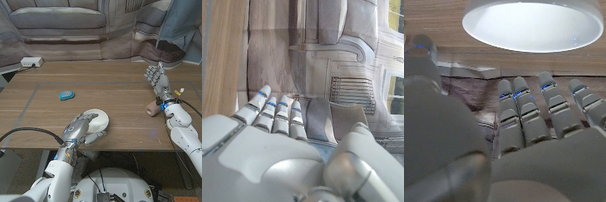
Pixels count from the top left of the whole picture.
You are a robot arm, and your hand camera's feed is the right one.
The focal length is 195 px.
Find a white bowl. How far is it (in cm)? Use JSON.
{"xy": [532, 0], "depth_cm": 13.7}
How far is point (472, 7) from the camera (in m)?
0.16
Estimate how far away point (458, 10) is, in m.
0.32
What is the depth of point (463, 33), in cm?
43.7
